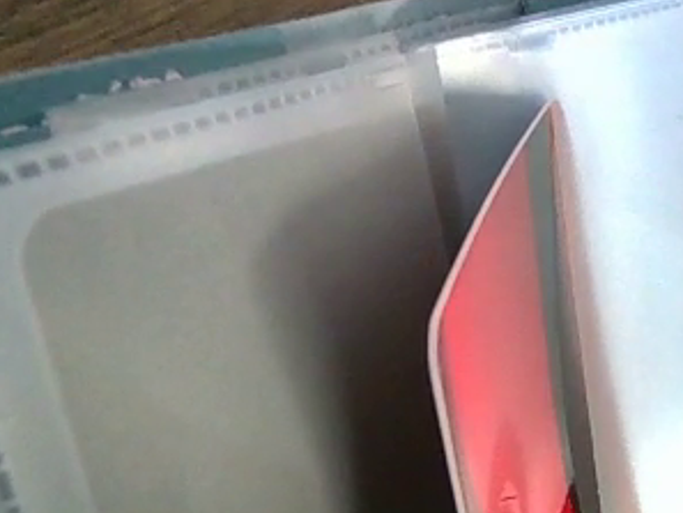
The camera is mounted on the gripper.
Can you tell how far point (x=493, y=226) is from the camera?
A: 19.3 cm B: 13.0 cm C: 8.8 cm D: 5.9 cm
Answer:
C
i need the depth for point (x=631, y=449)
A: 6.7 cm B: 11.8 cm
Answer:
B
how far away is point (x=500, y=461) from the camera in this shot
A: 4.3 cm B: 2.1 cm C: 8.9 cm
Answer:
C
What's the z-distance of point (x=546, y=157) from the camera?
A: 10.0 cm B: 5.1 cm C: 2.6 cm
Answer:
A
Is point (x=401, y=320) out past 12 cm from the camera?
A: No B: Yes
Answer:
A
